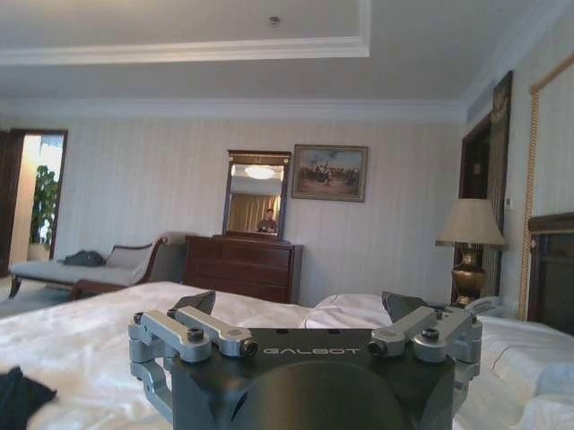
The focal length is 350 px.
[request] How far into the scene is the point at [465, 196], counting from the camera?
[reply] The point at [465, 196] sits 326.8 centimeters from the camera.
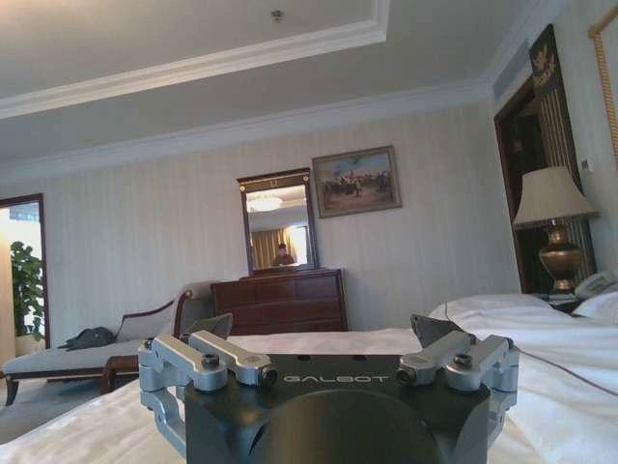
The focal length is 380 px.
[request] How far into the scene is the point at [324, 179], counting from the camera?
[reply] The point at [324, 179] sits 358.0 centimeters from the camera.
